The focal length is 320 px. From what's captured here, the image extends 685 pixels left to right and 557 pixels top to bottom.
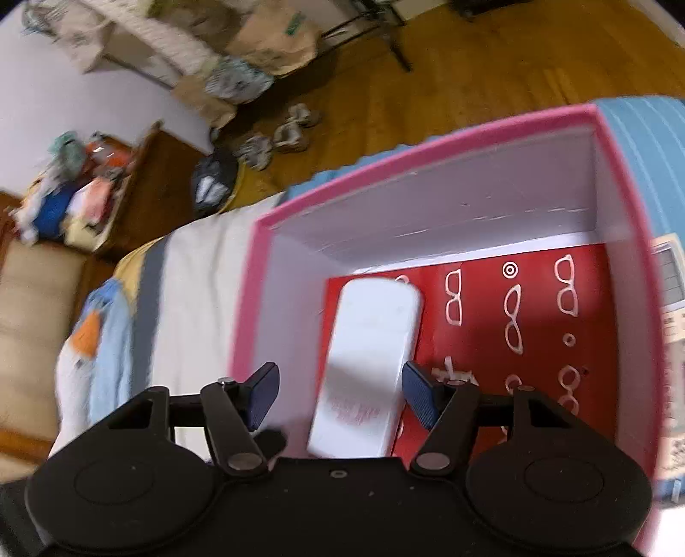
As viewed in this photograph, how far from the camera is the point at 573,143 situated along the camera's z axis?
0.299 feet

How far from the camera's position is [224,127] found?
4.650 feet

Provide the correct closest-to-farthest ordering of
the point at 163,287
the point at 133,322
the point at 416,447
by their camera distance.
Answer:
the point at 416,447 → the point at 163,287 → the point at 133,322

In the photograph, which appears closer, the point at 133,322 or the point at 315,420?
the point at 315,420

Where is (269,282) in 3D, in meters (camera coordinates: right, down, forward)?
(-0.046, -0.010, 0.210)

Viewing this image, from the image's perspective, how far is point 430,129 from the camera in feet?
2.597

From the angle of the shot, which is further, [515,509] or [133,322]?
[133,322]

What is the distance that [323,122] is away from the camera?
108.0 centimetres

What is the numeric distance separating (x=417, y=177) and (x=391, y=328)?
0.312 feet

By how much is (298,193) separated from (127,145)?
2.932 ft

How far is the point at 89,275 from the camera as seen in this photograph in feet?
2.626

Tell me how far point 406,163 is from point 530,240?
0.315ft

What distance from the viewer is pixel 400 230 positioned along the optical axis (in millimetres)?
187

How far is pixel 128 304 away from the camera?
0.632 m

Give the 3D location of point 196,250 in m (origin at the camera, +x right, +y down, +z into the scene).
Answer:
(-0.230, -0.078, 0.481)

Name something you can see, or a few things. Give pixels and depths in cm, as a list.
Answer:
- box (428, 146): 12.0 cm
- remote (368, 356): 19.9 cm
- red floor (540, 343): 15.0 cm

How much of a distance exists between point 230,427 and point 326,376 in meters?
0.144

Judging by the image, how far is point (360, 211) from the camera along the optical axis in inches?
6.87
